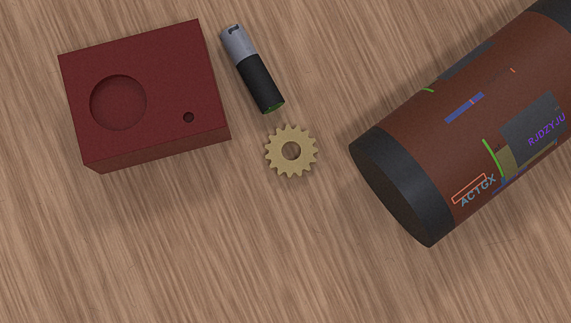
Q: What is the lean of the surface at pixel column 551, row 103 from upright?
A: 68 deg
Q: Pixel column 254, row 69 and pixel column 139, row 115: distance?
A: 6.7 centimeters
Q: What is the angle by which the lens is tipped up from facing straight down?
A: 8 deg
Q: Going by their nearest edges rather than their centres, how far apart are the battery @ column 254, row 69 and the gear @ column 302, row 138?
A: 1.1 centimeters
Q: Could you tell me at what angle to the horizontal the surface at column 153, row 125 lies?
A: 0 deg
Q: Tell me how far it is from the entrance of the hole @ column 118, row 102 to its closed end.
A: 0.5 centimeters
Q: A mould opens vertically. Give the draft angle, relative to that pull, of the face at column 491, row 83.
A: 68 deg
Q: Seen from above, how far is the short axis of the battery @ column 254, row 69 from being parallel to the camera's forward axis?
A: 61 deg
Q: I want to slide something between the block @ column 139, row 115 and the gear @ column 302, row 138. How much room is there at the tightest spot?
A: 1.9 centimeters
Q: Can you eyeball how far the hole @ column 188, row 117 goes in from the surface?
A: 0.6 centimeters
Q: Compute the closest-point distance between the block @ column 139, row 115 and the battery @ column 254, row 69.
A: 0.8 centimeters
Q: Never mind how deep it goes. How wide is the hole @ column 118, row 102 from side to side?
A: 2.9 centimeters
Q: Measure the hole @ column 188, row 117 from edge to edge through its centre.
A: 0.6 centimeters
